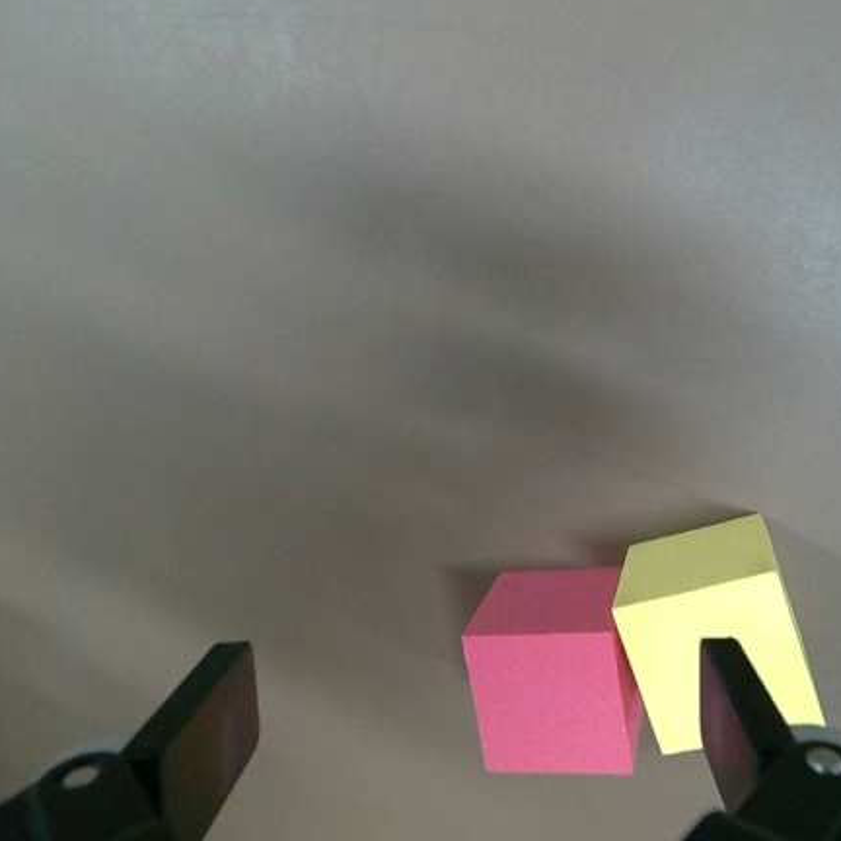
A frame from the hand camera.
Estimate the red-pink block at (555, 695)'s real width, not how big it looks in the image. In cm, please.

6.3 centimeters

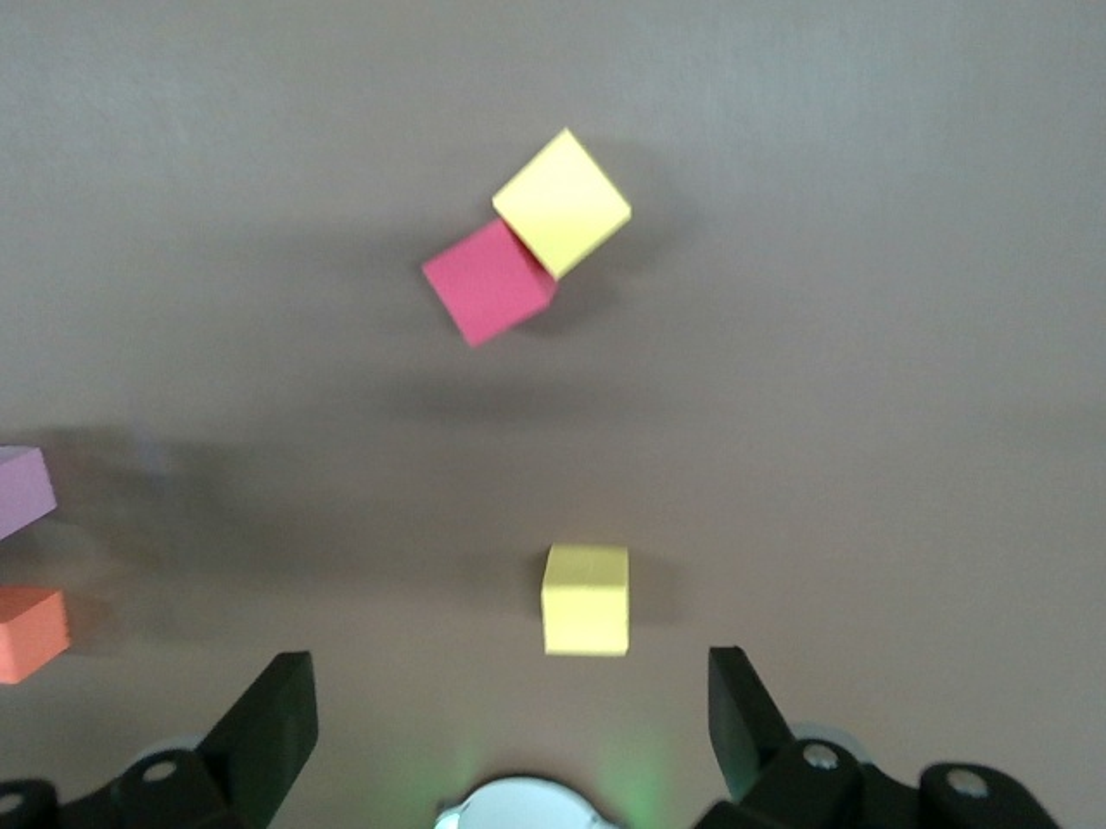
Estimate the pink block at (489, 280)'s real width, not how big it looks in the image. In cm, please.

6.4 centimeters

